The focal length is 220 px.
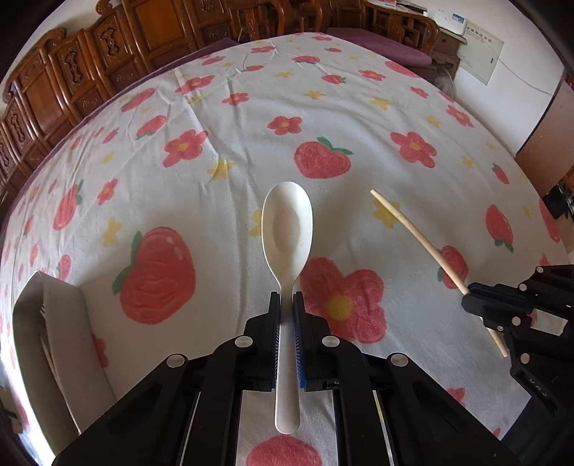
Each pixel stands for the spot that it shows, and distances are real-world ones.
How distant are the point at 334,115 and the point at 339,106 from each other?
0.076 feet

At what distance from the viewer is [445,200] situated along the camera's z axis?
0.525 feet

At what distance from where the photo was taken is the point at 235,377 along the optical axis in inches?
2.49

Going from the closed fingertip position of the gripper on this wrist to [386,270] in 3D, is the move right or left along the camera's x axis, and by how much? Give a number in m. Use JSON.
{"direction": "right", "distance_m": 0.069}

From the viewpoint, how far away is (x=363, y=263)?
143mm

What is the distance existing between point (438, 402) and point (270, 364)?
0.061 meters

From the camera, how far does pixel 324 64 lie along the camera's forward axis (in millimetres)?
274

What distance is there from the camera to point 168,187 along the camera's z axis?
180 mm

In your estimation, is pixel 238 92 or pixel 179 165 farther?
pixel 238 92

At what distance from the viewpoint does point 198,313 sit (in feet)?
0.445

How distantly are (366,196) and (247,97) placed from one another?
0.198 metres

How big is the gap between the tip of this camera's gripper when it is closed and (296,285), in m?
0.014

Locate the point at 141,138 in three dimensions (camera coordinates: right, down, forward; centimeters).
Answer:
(-19.2, -13.9, 22.1)

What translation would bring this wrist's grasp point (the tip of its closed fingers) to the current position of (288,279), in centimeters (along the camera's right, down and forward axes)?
(0.2, -1.4, 0.1)

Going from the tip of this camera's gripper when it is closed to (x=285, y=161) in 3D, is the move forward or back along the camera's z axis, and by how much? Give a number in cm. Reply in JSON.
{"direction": "forward", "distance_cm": 5.1}

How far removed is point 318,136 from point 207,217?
0.420ft

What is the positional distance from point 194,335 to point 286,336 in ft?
0.209

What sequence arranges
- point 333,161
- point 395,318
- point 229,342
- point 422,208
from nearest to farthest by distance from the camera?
point 229,342 → point 395,318 → point 422,208 → point 333,161

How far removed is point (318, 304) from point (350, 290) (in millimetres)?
23

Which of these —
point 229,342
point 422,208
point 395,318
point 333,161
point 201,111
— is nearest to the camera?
point 229,342

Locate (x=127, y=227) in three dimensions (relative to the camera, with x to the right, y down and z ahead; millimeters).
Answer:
(-148, -16, 167)

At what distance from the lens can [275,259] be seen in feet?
0.445

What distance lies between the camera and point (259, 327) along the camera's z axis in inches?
3.63

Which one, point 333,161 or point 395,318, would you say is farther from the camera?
point 333,161

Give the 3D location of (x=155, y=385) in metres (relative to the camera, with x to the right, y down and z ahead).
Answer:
(-0.044, 0.047, 0.053)

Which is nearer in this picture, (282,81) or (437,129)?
(437,129)

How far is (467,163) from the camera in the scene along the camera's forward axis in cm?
18.0
